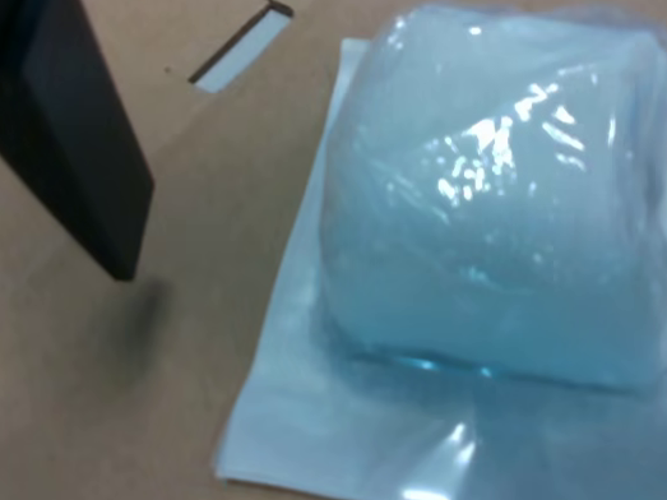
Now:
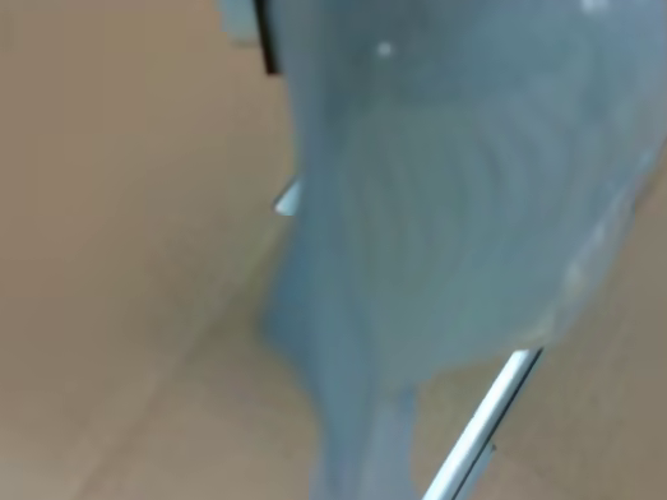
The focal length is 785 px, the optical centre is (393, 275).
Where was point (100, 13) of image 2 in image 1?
out of view
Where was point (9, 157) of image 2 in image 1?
out of view
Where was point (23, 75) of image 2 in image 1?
out of view
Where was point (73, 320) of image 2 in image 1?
out of view
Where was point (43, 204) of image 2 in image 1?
out of view
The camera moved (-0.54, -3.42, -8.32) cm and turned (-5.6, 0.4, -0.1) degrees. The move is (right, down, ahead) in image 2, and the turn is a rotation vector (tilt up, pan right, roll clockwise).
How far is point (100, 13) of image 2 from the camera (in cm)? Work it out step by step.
Match in image 1: out of view, so can't triangulate
Estimated depth ≈ 27.2 cm
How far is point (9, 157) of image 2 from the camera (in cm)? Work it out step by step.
Match in image 1: out of view, so can't triangulate
Estimated depth ≈ 24.9 cm
